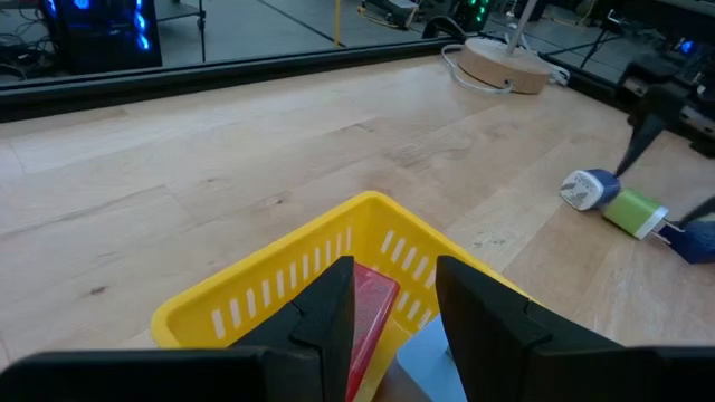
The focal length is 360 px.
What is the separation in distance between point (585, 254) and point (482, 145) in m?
0.15

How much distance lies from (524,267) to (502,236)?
0.097 ft

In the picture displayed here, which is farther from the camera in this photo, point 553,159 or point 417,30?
point 417,30

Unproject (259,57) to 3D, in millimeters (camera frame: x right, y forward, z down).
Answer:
(-105, 377, -154)

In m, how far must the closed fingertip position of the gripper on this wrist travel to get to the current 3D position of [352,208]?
0.06

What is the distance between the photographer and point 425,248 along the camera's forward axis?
6.60 inches

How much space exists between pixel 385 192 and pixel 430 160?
7.5 centimetres

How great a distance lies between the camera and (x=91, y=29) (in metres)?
1.90

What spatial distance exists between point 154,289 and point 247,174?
0.350ft

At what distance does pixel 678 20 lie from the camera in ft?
2.76

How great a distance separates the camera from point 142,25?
2.06 meters

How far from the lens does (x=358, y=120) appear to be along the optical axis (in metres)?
0.36

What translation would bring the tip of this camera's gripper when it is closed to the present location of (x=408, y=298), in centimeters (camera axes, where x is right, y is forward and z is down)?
(1.4, 7.2, 2.8)

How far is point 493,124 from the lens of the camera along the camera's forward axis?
42.1cm

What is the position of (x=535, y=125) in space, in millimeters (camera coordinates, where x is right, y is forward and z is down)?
(218, 448, -98)

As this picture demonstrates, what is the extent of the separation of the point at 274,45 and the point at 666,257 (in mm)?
3172

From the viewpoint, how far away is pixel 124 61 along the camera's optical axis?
2.08 meters

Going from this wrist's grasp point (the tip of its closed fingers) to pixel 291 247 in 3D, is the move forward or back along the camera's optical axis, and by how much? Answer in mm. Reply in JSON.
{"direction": "forward", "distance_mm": 35}

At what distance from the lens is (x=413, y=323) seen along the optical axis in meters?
0.18

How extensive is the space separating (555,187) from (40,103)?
0.43 metres

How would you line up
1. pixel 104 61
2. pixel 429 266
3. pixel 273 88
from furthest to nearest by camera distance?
pixel 104 61 → pixel 273 88 → pixel 429 266

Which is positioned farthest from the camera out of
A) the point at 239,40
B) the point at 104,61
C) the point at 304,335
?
the point at 239,40

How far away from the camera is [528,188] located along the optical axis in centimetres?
32.8

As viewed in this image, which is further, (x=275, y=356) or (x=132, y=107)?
(x=132, y=107)

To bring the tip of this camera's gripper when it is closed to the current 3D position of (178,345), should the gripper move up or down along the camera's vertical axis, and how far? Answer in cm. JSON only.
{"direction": "down", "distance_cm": 2.3}

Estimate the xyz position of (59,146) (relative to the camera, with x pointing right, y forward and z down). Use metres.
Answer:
(-0.204, 0.242, -0.039)

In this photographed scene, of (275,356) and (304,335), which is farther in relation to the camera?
(304,335)
